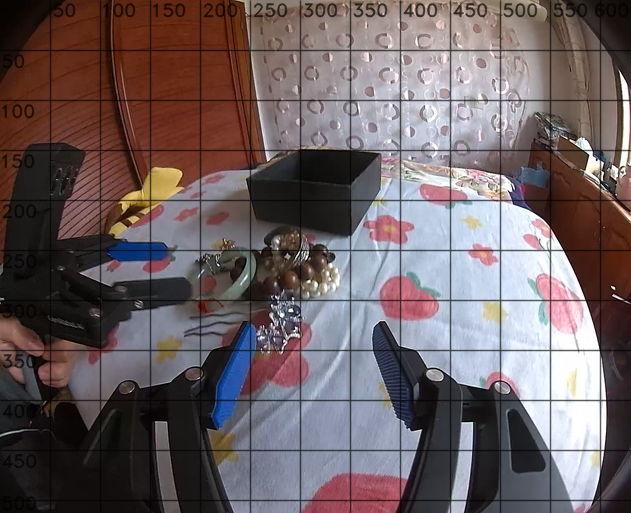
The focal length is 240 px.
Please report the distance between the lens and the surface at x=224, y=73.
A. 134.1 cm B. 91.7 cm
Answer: B
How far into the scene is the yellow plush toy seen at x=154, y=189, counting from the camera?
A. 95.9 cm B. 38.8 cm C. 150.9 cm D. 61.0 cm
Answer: D
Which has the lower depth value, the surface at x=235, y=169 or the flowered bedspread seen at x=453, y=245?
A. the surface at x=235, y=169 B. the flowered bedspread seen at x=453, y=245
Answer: B
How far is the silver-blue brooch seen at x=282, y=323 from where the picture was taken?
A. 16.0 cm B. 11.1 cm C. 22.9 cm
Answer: A
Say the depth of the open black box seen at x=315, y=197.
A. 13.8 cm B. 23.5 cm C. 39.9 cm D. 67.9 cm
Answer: B
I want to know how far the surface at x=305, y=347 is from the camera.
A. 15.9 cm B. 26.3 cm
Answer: A
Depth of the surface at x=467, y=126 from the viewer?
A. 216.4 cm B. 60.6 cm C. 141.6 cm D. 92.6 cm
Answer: C
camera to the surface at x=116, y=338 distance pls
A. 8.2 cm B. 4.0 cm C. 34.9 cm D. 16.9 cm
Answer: D
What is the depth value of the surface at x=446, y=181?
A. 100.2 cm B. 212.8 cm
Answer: A
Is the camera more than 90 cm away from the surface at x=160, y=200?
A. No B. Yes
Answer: A
